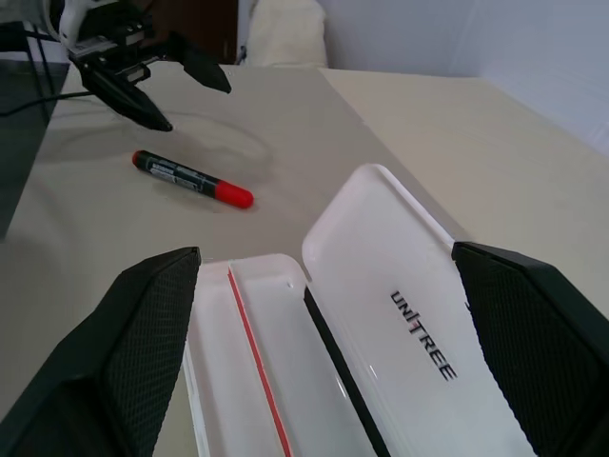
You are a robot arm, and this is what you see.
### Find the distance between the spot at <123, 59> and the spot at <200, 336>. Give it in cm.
21.5

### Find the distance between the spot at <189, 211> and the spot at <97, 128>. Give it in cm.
16.8

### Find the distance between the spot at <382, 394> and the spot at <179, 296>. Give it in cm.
13.7

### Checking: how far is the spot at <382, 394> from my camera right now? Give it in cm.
18.4

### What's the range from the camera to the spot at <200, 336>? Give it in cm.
23.0

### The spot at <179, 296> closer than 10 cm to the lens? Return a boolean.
True

